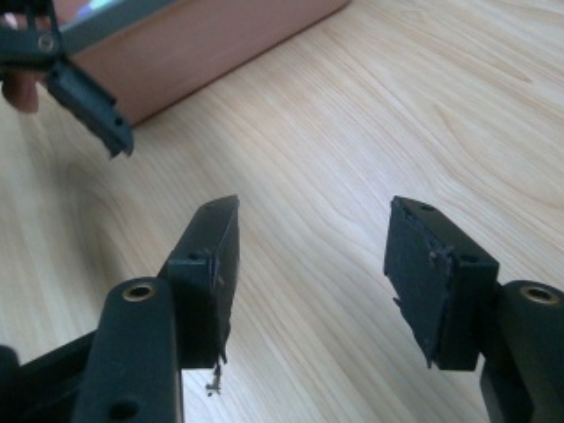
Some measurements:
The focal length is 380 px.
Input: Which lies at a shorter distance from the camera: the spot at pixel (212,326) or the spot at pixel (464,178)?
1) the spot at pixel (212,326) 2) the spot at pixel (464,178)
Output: 1) the spot at pixel (212,326)
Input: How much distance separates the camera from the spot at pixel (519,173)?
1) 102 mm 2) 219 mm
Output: 2) 219 mm
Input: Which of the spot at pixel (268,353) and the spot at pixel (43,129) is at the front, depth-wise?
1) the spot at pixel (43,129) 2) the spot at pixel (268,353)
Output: 2) the spot at pixel (268,353)
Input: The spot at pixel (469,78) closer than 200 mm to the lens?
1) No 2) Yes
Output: 1) No
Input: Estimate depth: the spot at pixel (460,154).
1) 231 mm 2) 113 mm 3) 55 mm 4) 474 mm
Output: 1) 231 mm
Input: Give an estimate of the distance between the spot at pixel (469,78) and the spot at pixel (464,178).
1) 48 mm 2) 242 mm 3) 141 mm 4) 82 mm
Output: 4) 82 mm
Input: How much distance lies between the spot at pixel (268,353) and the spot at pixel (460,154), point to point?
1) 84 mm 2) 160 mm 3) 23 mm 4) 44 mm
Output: 2) 160 mm
